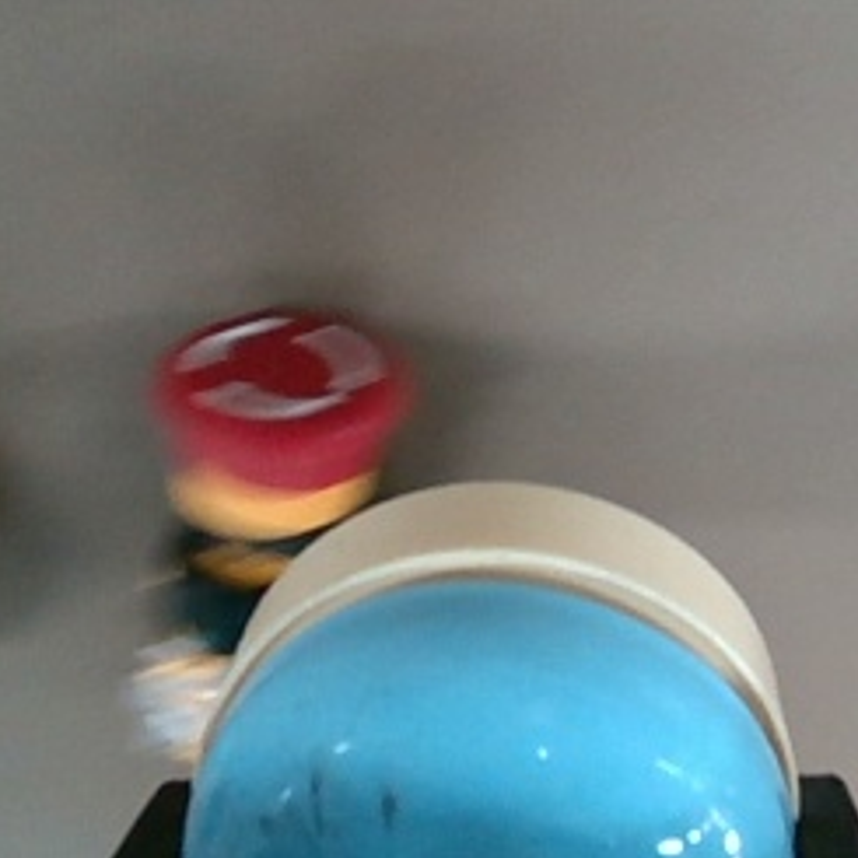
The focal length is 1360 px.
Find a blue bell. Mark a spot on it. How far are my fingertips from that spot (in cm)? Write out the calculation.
Where the fingertips would meet: pixel (500, 831), depth: about 16.4 cm
Blue bell: pixel (492, 842), depth: about 11.4 cm
Forward = object depth - fingertip depth = 11.4 - 16.4 = -5.0 cm
Right of the fingertips: about 0.3 cm
Down from the fingertips: about -1.7 cm
Straight-line distance = sqrt(forward^2 + right^2 + down^2) = sqrt((-5.0)^2 + 0.3^2 + (-1.7)^2) = 5.3 cm
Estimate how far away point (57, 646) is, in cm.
26.7
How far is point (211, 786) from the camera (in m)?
0.124
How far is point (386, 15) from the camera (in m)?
0.212
